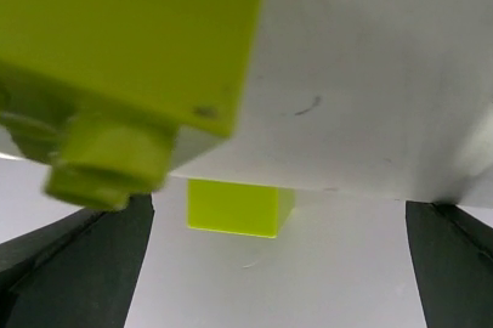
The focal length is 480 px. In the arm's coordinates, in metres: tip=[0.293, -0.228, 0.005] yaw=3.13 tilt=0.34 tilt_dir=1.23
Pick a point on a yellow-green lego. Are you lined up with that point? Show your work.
Yellow-green lego: at (83, 21)
Where the gripper would land: (277, 191)
Error right in the image ≈ -0.008 m
Error up in the image ≈ 0.114 m
Image right, in the arm's axes = (cos(yaw), sin(yaw)) = (cos(3.13), sin(3.13)) = (-1.000, 0.012)
Image up, in the arm's axes = (-sin(yaw), cos(yaw)) = (-0.012, -1.000)
Move = error right × image right + error up × image up = -0.008 × (-1.000, 0.012) + 0.114 × (-0.012, -1.000) = (0.007, -0.114) m
Target = tip + move = (0.293, -0.228) + (0.007, -0.114) = (0.300, -0.342) m
Distance to move = √(0.007² + (-0.114)²) = 0.114 m
Lined up (within 0.02 m)? 0.114 ≥ 0.02, so no
